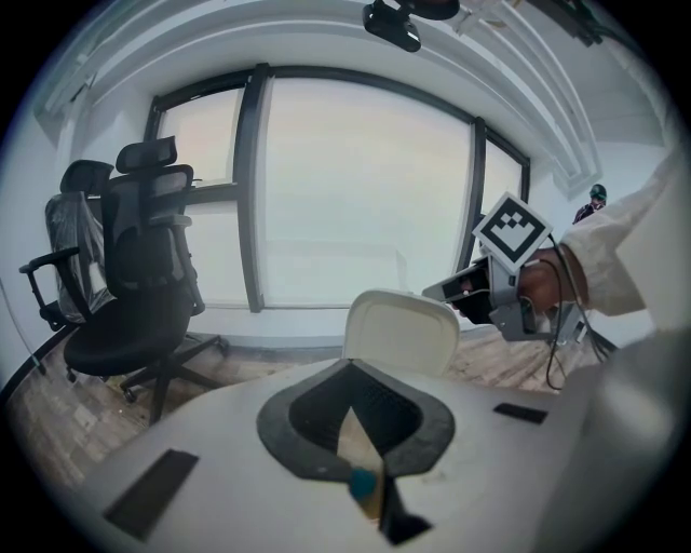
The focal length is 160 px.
Tell me how far into the scene the point at (368, 264) sits, measured from the camera. (in cm) Format: JSON
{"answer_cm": 118.0}

How much distance separates the camera from the point at (466, 246)? (in cm) Format: JSON
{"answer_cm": 117.6}

camera to the point at (348, 302) distance pls
(in cm) Format: JSON
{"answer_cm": 126.5}

how far is the point at (466, 246) from the point at (368, 264) in real life
(in cm) Format: JSON
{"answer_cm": 86.2}

Estimate the distance between the camera and the point at (336, 248). (in cm) Format: JSON
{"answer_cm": 110.6}

Check whether the distance from the camera to the point at (294, 300) is below 60 centimetres. Format: JSON
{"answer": false}

Let me know the depth of the point at (255, 278). (in cm) Format: JSON
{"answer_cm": 100.9}

Distance from the point at (255, 278) to the point at (336, 248)? (in cm) Format: JSON
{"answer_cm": 58.3}

